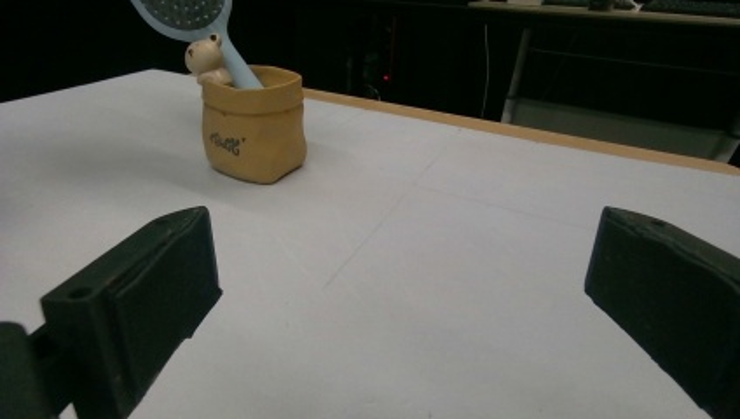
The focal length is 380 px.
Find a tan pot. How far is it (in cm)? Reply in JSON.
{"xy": [253, 117], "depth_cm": 27.6}
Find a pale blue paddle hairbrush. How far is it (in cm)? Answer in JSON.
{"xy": [185, 20], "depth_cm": 27.8}
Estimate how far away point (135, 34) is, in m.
1.22
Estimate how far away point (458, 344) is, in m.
0.18
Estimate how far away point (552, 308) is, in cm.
20.2
